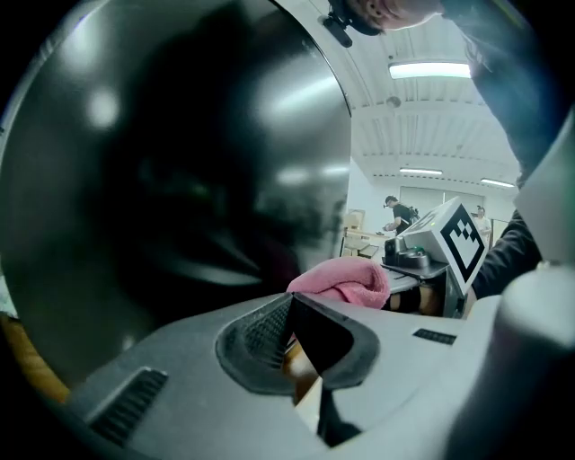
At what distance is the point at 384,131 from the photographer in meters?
2.231

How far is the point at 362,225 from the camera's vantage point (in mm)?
5307

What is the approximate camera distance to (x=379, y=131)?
2290 millimetres

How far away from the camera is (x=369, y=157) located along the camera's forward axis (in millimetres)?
3530

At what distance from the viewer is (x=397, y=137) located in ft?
7.382

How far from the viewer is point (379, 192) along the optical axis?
4.781 m

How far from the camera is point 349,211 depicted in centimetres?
567.1

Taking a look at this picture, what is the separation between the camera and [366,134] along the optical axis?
8.286ft
